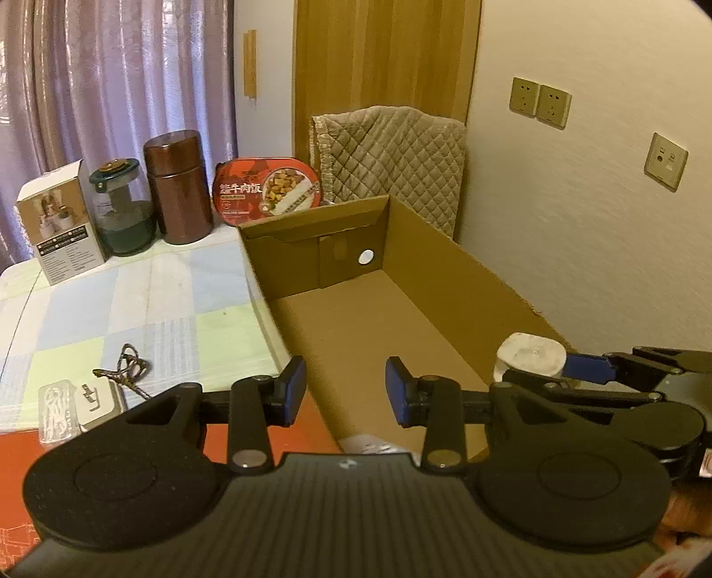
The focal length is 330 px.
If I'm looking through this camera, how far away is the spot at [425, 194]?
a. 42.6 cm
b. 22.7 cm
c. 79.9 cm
c.
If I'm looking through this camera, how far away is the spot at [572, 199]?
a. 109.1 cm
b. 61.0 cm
b.
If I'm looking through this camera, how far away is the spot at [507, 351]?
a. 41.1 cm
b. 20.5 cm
b.
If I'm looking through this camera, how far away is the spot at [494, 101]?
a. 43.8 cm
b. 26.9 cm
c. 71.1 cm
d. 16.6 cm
c.
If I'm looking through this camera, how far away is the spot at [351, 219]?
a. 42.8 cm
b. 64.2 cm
a.
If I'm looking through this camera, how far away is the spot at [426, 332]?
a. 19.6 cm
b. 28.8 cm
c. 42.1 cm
c.
